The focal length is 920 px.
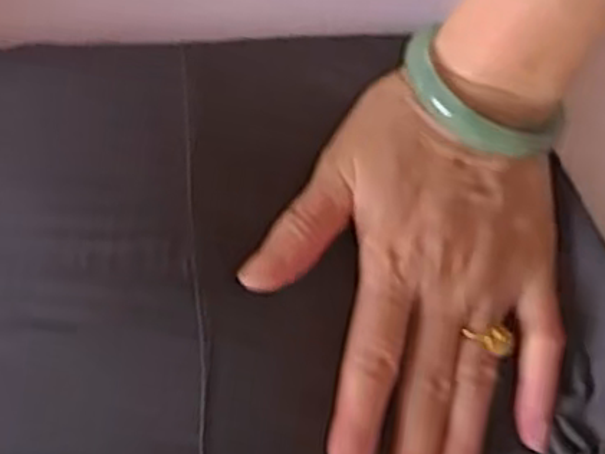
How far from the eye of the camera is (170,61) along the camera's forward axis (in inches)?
14.20

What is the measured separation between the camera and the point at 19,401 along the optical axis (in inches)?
12.51

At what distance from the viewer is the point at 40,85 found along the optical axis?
358mm

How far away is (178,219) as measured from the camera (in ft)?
1.118

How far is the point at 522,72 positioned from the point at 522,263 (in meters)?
0.073

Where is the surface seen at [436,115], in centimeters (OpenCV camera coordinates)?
(4.9, -4.3, 35.8)

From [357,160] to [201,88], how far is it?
66 millimetres

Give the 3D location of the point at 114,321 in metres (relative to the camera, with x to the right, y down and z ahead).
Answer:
(-0.068, 0.034, 0.328)

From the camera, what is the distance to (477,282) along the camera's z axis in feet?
1.181

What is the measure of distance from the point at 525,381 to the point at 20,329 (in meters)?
0.190

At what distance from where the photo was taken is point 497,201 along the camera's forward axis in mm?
361

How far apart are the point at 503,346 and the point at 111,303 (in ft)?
0.482

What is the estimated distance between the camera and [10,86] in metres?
0.357

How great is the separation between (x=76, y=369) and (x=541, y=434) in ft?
0.576

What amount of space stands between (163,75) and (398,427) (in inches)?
6.31

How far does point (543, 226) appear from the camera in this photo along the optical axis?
37.5 centimetres

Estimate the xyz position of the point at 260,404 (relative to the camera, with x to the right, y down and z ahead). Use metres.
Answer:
(-0.016, 0.063, 0.341)

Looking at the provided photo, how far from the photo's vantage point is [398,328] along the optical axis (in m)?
0.357
